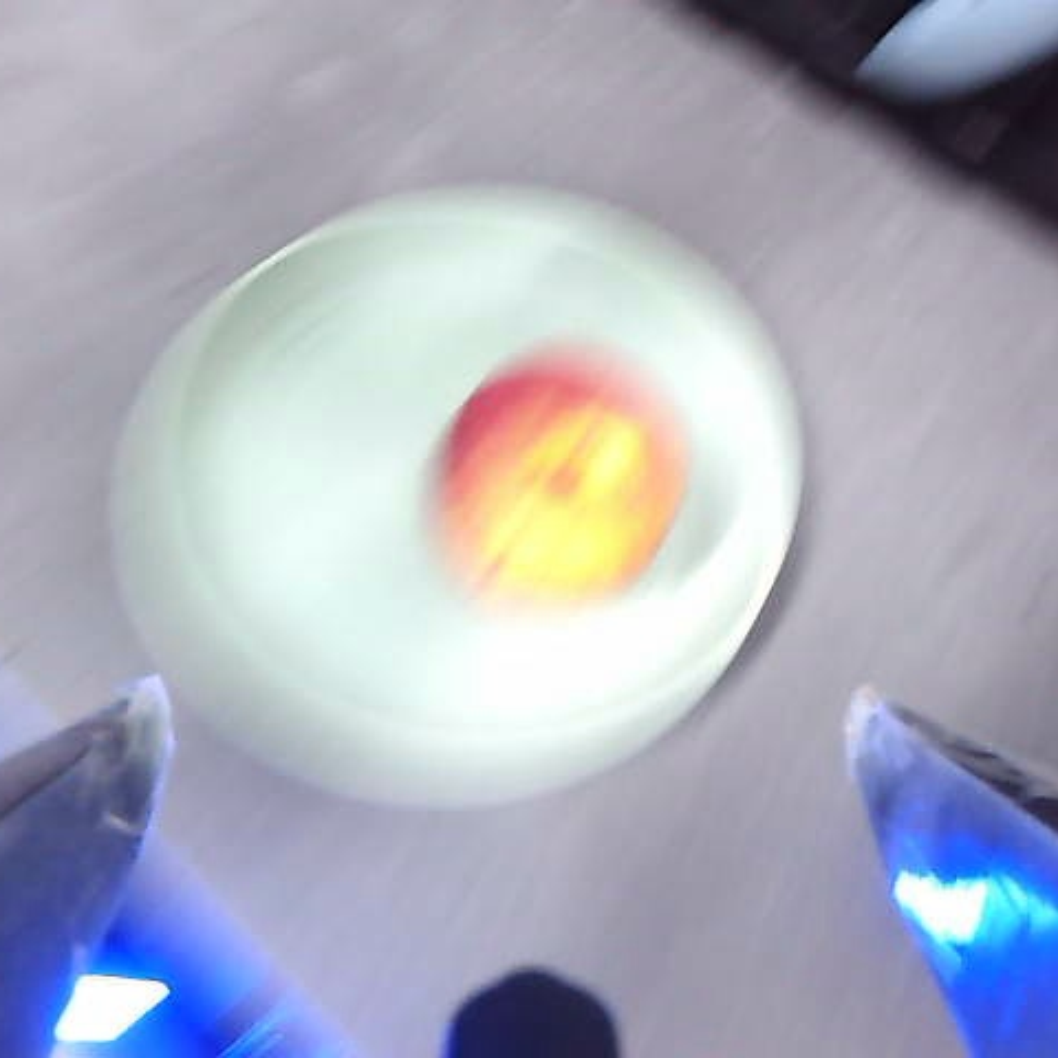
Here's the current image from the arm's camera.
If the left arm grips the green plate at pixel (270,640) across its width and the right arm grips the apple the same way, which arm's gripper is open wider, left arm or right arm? Left arm
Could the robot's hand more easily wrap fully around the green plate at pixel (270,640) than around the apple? No
